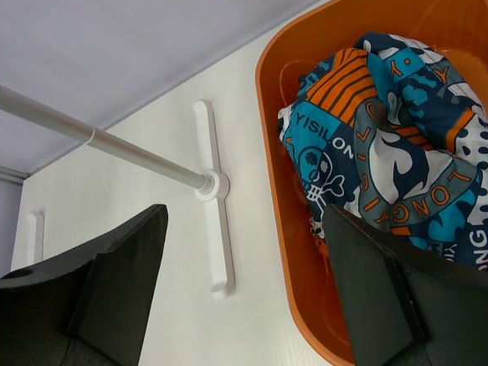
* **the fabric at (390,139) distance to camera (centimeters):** 29.6
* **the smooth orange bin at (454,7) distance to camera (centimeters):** 37.6
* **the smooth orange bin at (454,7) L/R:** right
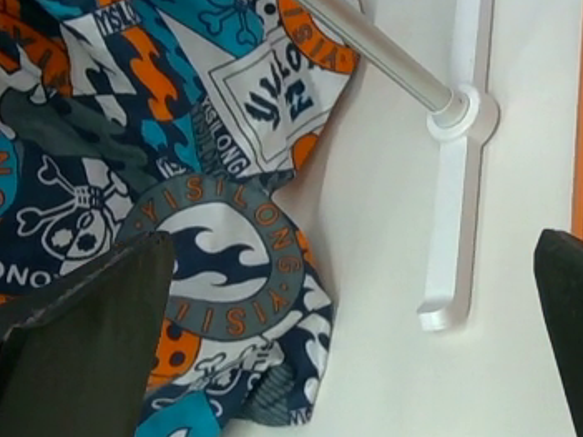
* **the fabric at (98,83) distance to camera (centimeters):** 49.6
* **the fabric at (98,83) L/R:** left
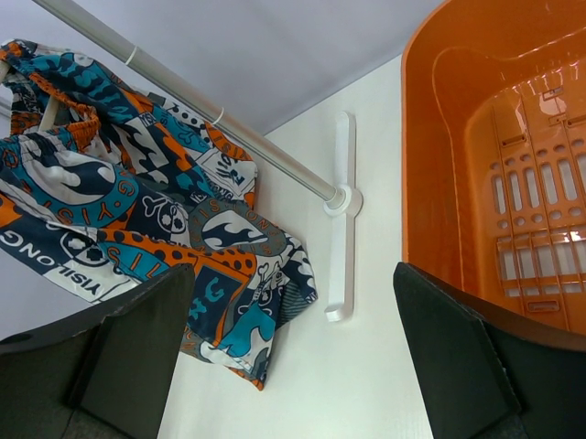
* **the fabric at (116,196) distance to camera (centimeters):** 40.7
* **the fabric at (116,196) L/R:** left
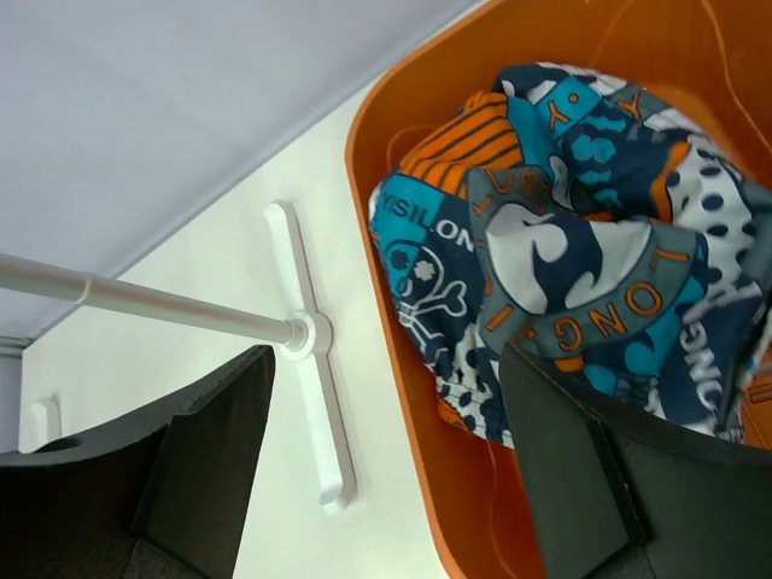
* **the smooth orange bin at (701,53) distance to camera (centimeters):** 33.9
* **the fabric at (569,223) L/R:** right
